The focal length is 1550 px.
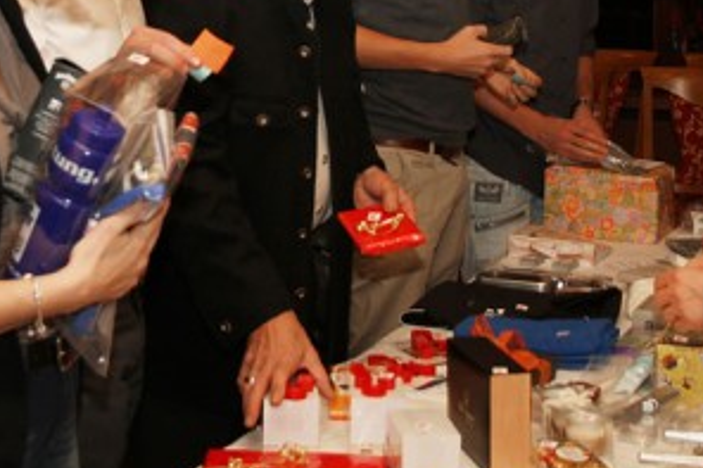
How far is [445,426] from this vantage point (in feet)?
7.12

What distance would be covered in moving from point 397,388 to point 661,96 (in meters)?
4.58

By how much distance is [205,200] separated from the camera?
8.45 ft

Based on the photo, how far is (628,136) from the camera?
23.4 feet

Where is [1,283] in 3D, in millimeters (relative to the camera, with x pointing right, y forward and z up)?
(-377, 1670, -54)

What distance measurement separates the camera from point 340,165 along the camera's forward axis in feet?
9.60

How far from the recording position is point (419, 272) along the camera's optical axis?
3510 millimetres

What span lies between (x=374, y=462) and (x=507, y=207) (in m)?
1.96

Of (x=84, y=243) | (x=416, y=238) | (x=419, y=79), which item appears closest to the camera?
(x=84, y=243)

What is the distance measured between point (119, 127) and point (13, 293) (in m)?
0.21

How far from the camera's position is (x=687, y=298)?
2234 millimetres

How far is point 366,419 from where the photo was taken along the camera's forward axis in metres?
2.30

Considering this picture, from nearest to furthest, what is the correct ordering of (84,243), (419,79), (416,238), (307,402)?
1. (84,243)
2. (307,402)
3. (416,238)
4. (419,79)

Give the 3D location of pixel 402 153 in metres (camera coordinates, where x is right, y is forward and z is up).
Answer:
(0.12, 3.65, 0.19)

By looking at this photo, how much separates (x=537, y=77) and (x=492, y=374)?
5.83 ft

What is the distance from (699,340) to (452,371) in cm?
61

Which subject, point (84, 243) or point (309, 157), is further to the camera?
point (309, 157)

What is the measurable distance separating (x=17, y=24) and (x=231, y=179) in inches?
30.0

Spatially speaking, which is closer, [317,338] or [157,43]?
[157,43]

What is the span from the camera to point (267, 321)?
2.49 meters

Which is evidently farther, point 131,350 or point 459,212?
point 459,212

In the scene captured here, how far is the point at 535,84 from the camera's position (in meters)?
3.78

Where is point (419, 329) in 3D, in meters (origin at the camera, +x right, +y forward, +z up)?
(0.12, 2.86, -0.17)
